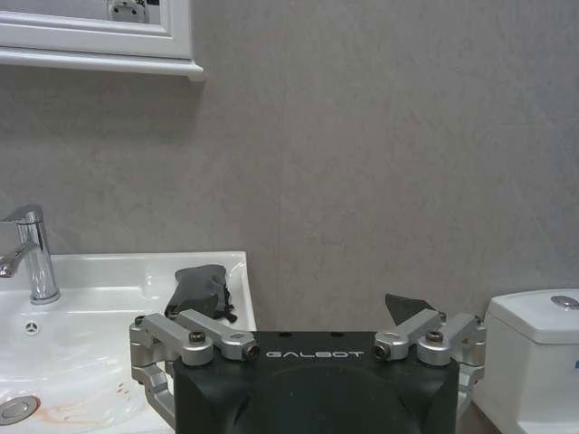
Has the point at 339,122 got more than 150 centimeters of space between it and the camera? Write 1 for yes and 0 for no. 0
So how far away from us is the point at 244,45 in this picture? roughly 70.3 centimeters
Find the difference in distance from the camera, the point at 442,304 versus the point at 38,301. roughly 26.5 centimeters
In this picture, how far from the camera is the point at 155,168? roughly 73.6 centimeters
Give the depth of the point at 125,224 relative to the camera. roughly 75.7 centimeters
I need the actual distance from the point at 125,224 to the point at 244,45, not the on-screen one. roughly 44.7 centimeters
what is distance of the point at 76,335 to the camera roughly 66.4 centimeters
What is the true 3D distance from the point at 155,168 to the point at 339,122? roughly 40.8 centimeters
